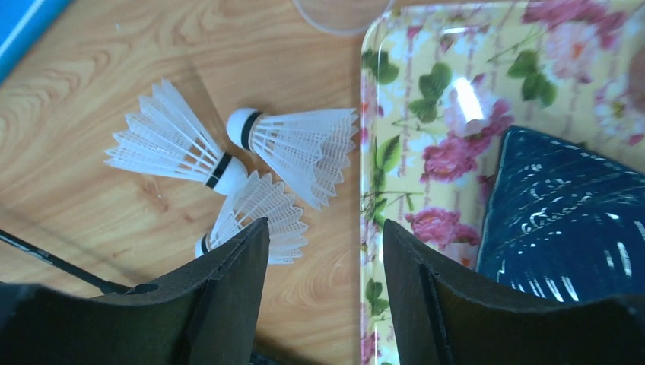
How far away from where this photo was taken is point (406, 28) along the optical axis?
197 millimetres

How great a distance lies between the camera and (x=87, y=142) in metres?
0.242

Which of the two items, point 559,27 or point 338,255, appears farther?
point 338,255

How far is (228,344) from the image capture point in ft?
0.289

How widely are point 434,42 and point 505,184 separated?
95mm

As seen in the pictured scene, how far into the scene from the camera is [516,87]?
0.200 meters

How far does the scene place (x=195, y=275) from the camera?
8.2 centimetres

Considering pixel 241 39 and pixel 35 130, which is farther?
pixel 35 130

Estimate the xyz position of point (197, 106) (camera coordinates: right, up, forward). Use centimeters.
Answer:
(-9.1, 5.5, 22.7)

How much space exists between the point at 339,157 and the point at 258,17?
10.4cm

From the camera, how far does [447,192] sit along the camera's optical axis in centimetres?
22.2

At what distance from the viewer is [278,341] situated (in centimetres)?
27.5

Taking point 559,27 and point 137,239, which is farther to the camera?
point 137,239

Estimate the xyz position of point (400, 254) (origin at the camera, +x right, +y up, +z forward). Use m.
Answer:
(0.025, -0.024, 0.113)

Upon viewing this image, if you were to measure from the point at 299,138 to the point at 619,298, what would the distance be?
0.518ft

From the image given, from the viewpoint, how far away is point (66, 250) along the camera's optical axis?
0.887 feet

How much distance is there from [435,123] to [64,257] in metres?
0.313
